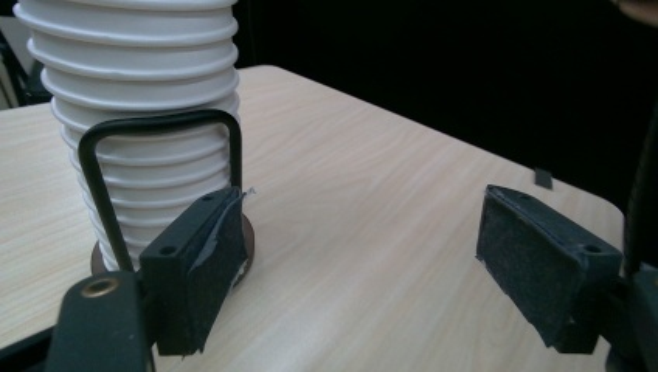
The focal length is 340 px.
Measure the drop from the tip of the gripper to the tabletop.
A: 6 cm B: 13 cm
B

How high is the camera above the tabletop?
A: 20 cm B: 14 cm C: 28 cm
A

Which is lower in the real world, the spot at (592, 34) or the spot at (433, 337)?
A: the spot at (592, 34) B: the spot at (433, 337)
B

